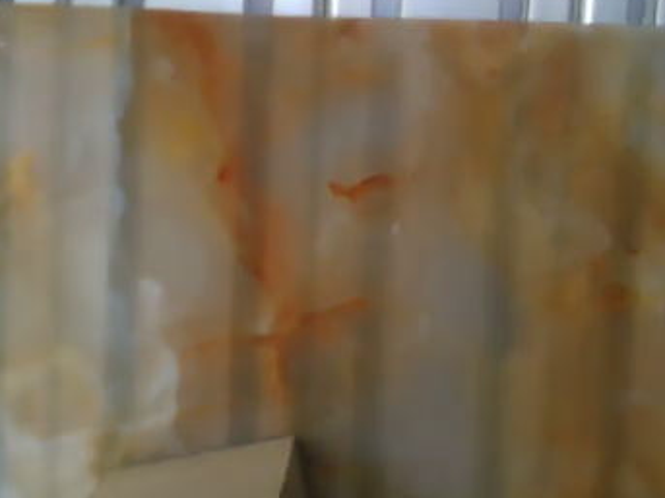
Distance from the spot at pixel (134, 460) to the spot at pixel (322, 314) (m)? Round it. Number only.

0.08

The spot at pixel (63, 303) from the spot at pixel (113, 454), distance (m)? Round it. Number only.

0.05

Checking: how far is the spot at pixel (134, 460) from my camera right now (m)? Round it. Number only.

0.28

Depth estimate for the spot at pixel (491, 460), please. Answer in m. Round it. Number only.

0.28

